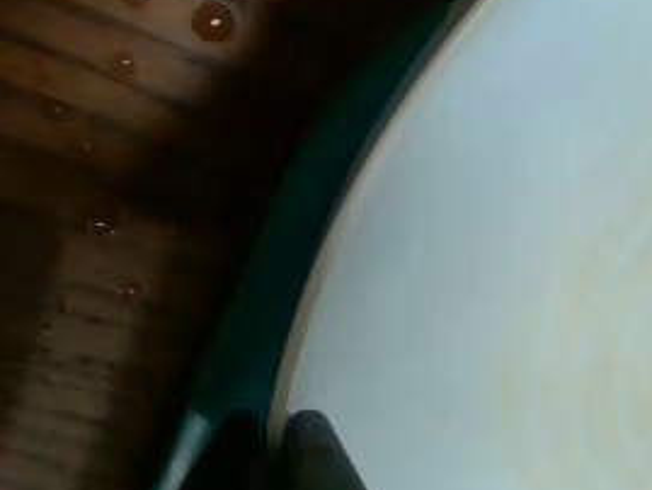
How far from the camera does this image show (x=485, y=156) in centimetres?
9.8

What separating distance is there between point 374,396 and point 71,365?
1.81 inches

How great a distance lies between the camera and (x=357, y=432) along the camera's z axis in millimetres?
110

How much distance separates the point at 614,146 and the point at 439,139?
0.97 inches

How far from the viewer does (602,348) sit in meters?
0.118

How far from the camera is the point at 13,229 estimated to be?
0.355 ft

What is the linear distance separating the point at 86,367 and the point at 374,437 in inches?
1.74

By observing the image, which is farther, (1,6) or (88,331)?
(88,331)

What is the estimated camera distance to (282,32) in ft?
0.349

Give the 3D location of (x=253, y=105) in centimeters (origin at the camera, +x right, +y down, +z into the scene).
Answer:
(-1.0, -2.0, 10.9)

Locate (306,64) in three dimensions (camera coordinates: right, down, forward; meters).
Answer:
(-0.003, -0.025, 0.109)

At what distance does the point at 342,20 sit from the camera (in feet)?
0.353

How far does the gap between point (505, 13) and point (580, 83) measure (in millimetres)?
14

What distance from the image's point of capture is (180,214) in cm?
11.3

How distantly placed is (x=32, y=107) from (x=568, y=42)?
0.069 m

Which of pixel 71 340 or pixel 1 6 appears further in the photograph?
pixel 71 340

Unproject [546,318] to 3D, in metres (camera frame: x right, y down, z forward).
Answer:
(0.030, 0.010, 0.112)

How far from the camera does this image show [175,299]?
0.118 meters

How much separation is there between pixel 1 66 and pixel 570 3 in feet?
0.236

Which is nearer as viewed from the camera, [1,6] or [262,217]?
[1,6]

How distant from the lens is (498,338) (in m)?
0.111
